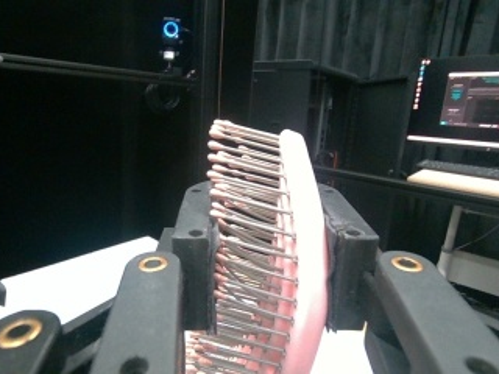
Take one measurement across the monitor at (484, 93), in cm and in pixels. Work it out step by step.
True size ≈ 34.8 cm
Opposite edges: (484, 56), (484, 148)
Apparent size = 148 − 56 = 92 px
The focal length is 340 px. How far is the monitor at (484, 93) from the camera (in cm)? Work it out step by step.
Depth = focal length × true size ÷ apparent size = 340 × 34.8 ÷ 92 = 128.6 cm
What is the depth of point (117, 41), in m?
1.26
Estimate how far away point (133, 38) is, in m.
1.29
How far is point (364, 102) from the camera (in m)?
1.77
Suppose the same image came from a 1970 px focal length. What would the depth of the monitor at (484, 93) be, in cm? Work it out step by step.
Depth = focal length × true size ÷ apparent size = 1970 × 34.8 ÷ 92 = 745.2 cm
